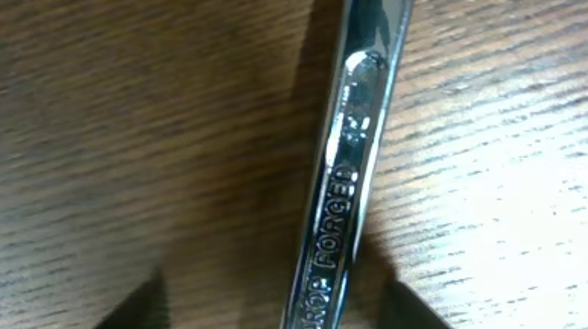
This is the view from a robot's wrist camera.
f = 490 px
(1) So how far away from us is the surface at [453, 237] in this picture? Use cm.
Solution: 9.5 centimeters.
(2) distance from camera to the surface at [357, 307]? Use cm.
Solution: 10.1 centimeters.
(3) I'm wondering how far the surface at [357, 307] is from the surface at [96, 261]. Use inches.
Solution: 2.0 inches.
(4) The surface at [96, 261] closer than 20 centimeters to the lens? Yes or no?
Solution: Yes.
